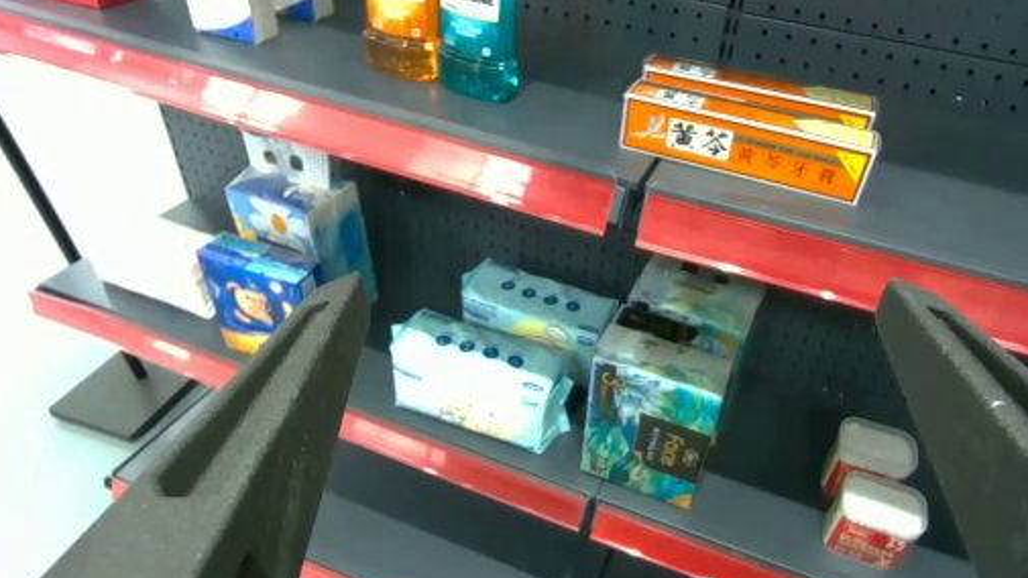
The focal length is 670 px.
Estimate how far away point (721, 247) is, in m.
0.476
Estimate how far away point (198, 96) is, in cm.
57.8
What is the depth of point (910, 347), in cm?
11.5
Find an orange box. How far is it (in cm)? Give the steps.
Location: (807, 153)
Endpoints: (626, 109), (869, 169)
Size in pixels = √((869 − 626)² + (169 − 109)²) = 250 px
Actual size ≈ 18.2 cm
Depth = focal length × actual size ÷ size in pixels = 670 × 18.2 ÷ 250 = 48.8 cm
